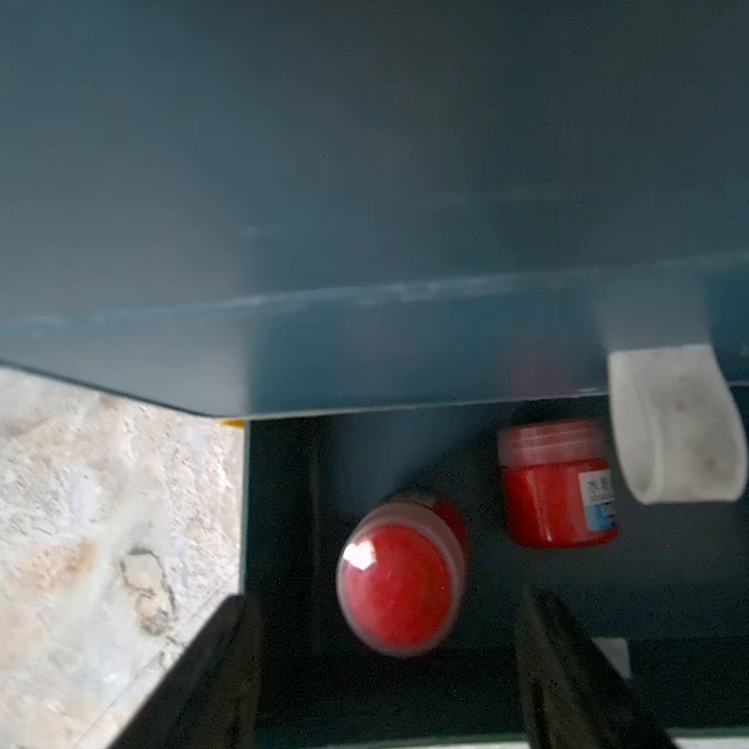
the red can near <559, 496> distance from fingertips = 2.9 in.
